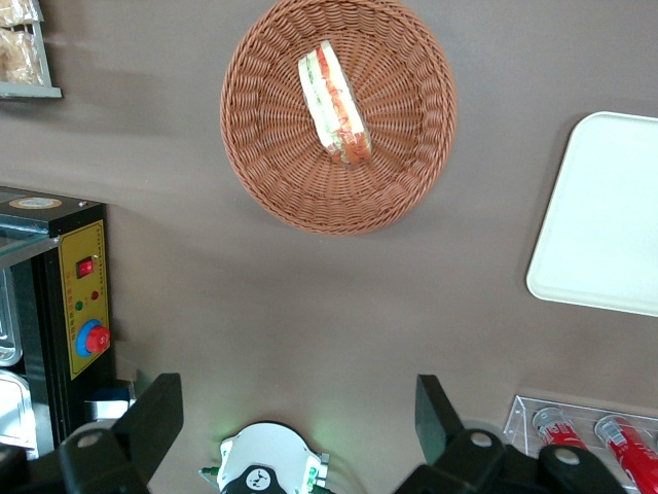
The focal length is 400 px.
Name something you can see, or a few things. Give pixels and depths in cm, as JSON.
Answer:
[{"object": "sandwich", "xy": [334, 103], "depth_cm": 44.0}, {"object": "red button", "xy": [98, 340], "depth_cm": 61.7}, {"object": "basket", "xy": [267, 143], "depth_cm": 55.2}]

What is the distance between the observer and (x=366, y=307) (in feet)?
2.07

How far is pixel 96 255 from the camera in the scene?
0.60 m

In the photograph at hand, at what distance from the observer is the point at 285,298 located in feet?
2.10

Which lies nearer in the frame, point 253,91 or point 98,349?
point 253,91

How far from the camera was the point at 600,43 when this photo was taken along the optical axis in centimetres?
48.4

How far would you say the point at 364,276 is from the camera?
615 millimetres

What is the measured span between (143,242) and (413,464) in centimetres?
61.2

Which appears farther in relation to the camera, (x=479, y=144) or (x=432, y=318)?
(x=432, y=318)

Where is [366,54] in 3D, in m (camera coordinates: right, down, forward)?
(0.044, -0.251, 0.503)

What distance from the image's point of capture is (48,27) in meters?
0.54

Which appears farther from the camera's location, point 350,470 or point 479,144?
point 350,470

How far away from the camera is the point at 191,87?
549mm

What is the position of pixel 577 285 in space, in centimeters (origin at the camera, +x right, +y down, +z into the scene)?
(36.1, 4.9, 58.4)

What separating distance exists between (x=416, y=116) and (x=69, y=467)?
51.7 cm

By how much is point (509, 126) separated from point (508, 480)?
1.699 ft

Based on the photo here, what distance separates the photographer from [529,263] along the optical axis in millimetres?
581

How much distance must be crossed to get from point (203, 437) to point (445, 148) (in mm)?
670
